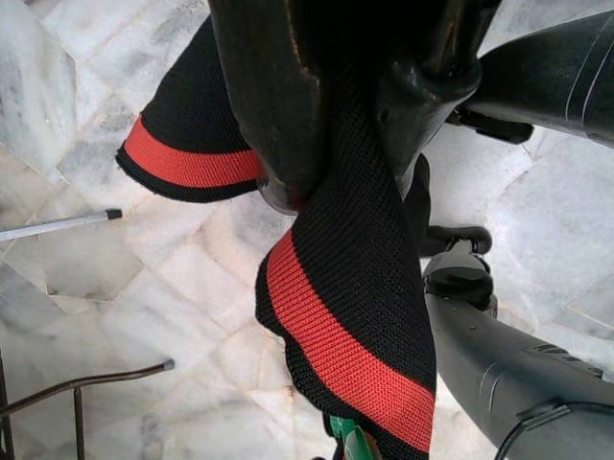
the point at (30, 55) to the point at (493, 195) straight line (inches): 42.5
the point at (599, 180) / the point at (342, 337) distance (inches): 34.0
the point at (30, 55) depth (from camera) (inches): 34.3
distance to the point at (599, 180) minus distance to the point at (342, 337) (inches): 25.6
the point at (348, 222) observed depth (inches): 2.4
